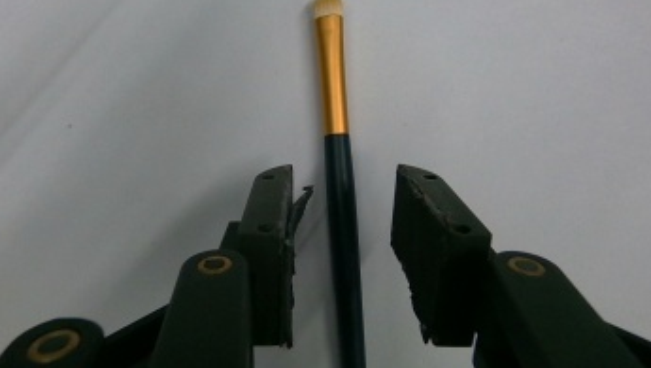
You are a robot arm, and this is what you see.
<question>The spot at x=91, y=187 or the spot at x=261, y=285: which one is nearer the camera?</question>
<answer>Looking at the spot at x=91, y=187 and the spot at x=261, y=285, the camera sits closer to the spot at x=261, y=285.</answer>
<question>Is the spot at x=385, y=217 less than 200 millimeters from the camera? Answer yes or no.</question>
<answer>yes</answer>
<question>distance from camera to the spot at x=563, y=244? In mm, please.</question>
<answer>The camera depth at the spot at x=563, y=244 is 137 millimeters.</answer>
<question>How much is the distance from the spot at x=261, y=285 to the spot at x=100, y=242? In mm, please.</question>
<answer>A string stretched from the spot at x=261, y=285 to the spot at x=100, y=242 would measure 69 millimeters.</answer>
<question>how far away is the spot at x=91, y=187 from the spot at x=385, y=217
In mm, please.</question>
<answer>Between the spot at x=385, y=217 and the spot at x=91, y=187, the distance is 89 millimeters.</answer>
